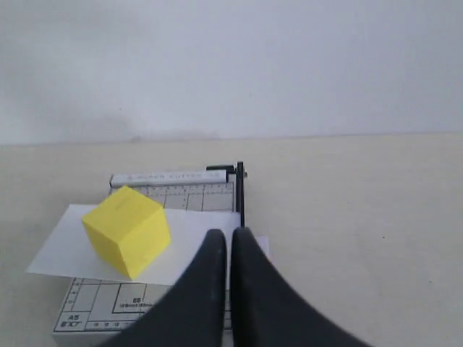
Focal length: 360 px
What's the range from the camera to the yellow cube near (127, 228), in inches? 14.2
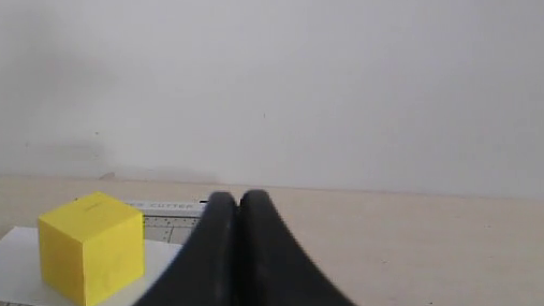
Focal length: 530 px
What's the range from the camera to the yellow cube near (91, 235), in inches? 16.2
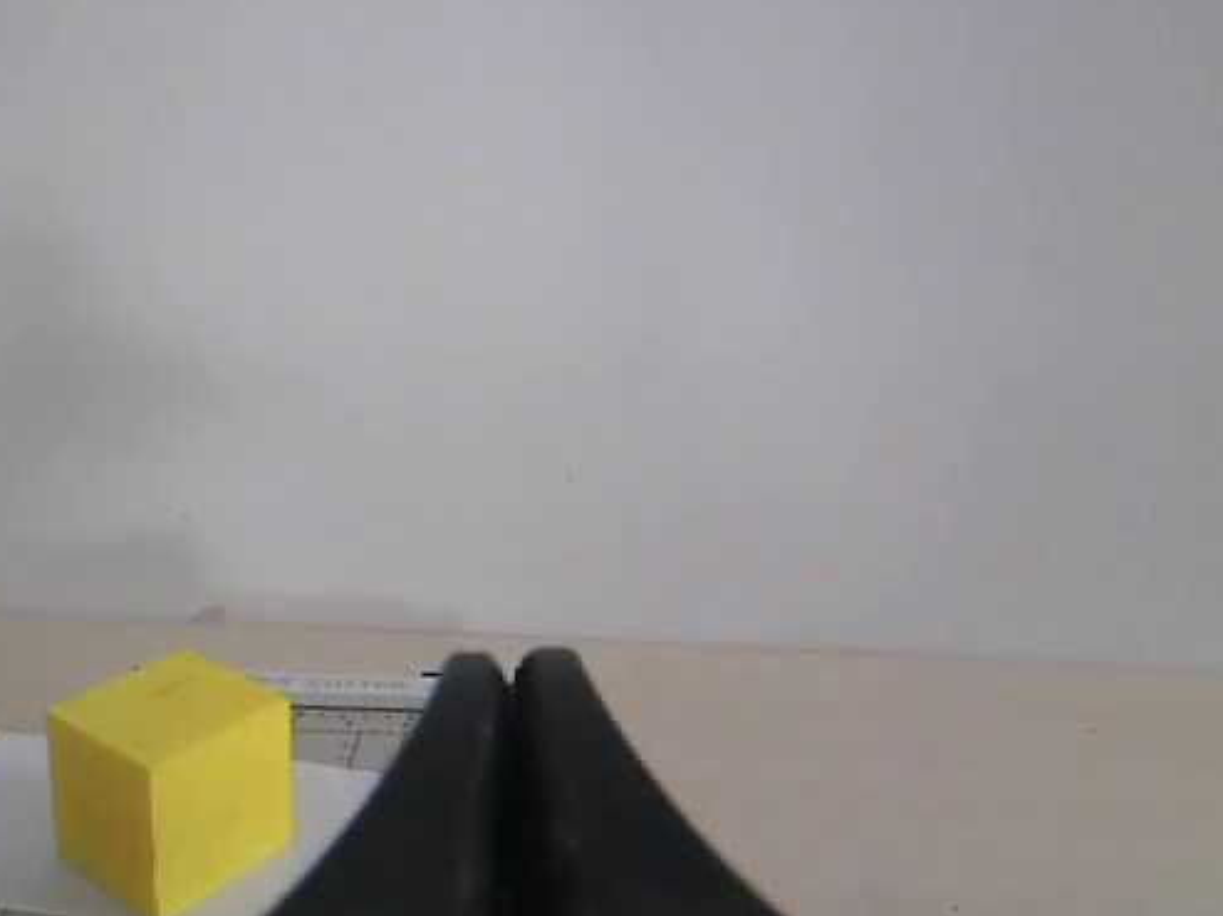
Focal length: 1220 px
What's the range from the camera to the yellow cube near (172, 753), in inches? 16.1
